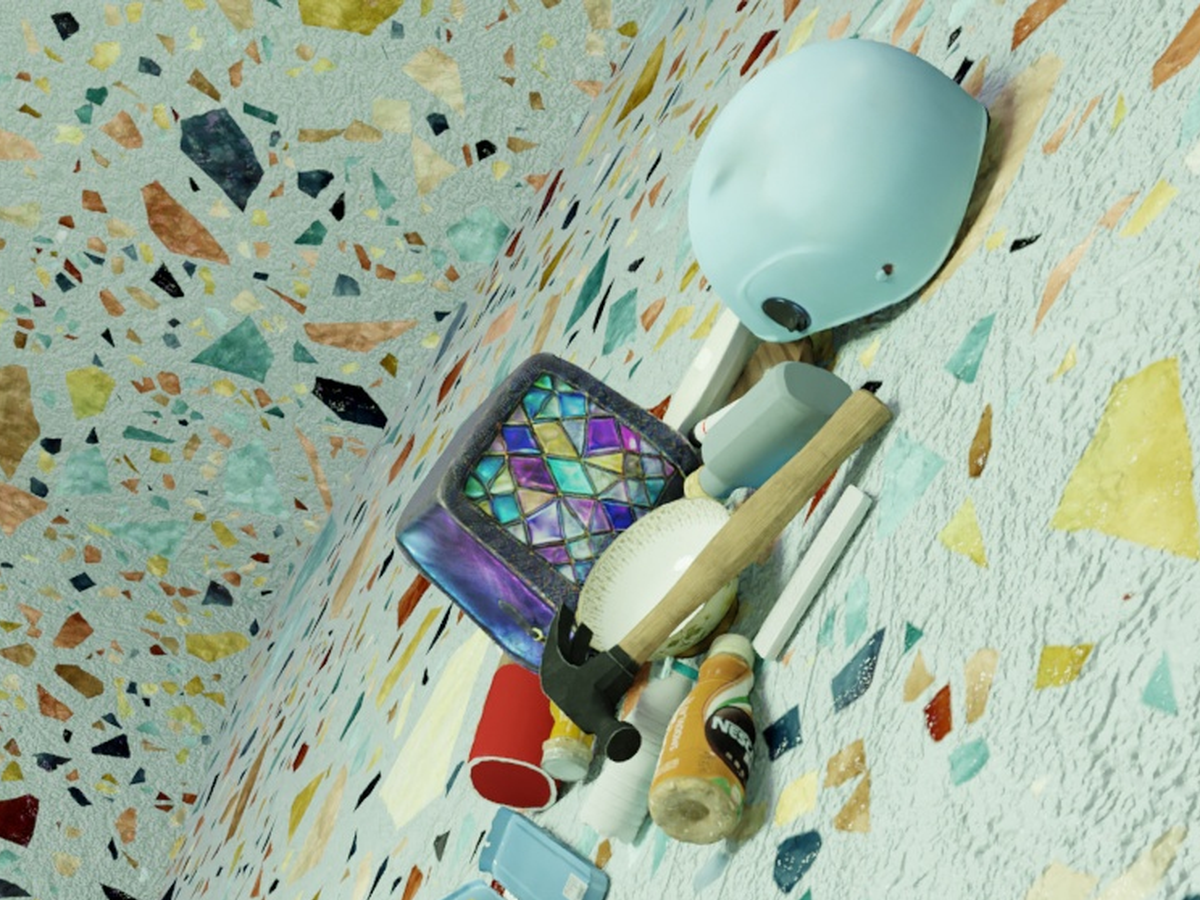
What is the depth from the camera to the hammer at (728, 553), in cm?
102.5
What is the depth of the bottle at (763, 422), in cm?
112.7
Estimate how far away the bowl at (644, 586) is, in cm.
110.7
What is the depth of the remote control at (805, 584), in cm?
100.6
